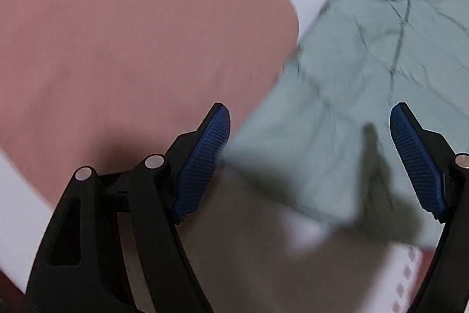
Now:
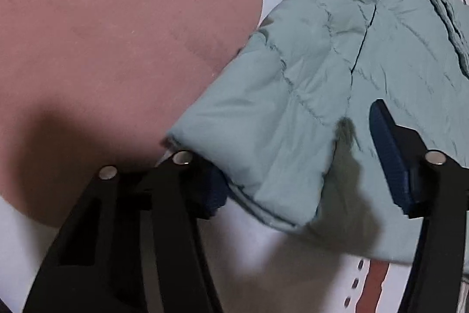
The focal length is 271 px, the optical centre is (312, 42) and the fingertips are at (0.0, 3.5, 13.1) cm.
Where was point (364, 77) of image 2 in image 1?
[404, 76]
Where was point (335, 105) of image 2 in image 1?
[376, 110]
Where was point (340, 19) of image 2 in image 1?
[373, 25]
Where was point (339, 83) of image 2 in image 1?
[378, 87]
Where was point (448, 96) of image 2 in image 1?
out of view
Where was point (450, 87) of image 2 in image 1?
out of view
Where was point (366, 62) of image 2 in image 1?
[405, 61]
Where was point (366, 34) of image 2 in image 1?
[403, 32]
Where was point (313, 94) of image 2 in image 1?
[352, 104]
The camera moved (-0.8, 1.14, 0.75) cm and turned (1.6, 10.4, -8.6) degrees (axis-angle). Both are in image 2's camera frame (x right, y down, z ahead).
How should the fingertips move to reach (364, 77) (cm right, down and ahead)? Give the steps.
Same point in image 1: (404, 76)
Lens distortion: too large to triangulate
Depth ≈ 16.9 cm
Right of the camera = (x - centre x) · depth / focal length = (364 - 312) · 16.9 / 271 = 3.2 cm
Down from the camera = (y - centre y) · depth / focal length = (77 - 42) · 16.9 / 271 = 2.2 cm
From the fingertips = (right, down, depth) - fingertips = (3.2, 2.2, 16.9) - (0.0, 3.5, 13.1) = (3.2, -1.3, 3.8) cm
If I closed now, would that point be between the fingertips? no
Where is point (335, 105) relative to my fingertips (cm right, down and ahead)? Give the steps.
Same point in image 1: (376, 110)
Lens distortion: too large to triangulate
Depth ≈ 14.3 cm
Right of the camera = (x - centre x) · depth / focal length = (335 - 312) · 14.3 / 271 = 1.2 cm
Down from the camera = (y - centre y) · depth / focal length = (105 - 42) · 14.3 / 271 = 3.3 cm
From the fingertips = (right, down, depth) - fingertips = (1.2, 3.3, 14.3) - (0.0, 3.5, 13.1) = (1.2, -0.2, 1.2) cm
If I closed now, would that point be between the fingertips? maybe
